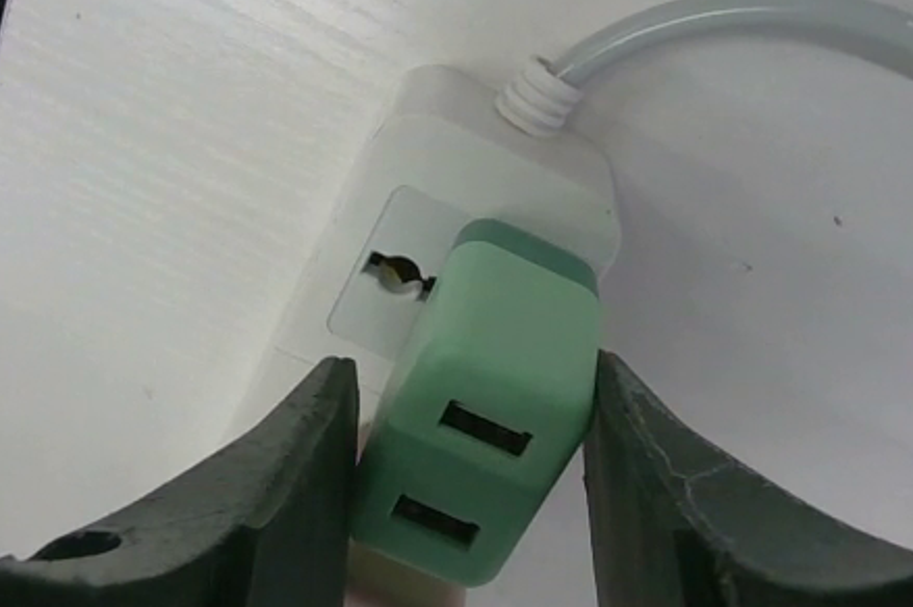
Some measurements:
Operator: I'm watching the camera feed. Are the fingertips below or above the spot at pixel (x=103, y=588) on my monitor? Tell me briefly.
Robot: In the image, the fingertips are above the spot at pixel (x=103, y=588).
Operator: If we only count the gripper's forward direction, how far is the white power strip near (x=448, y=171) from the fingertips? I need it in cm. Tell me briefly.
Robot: Approximately 3.0 centimetres.
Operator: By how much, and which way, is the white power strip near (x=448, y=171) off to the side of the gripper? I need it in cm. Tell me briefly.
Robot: From here, 0.4 centimetres to the left.
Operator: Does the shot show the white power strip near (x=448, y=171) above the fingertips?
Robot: Yes.
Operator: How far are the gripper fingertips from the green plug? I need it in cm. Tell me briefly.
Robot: I'd put it at 2.8 centimetres.
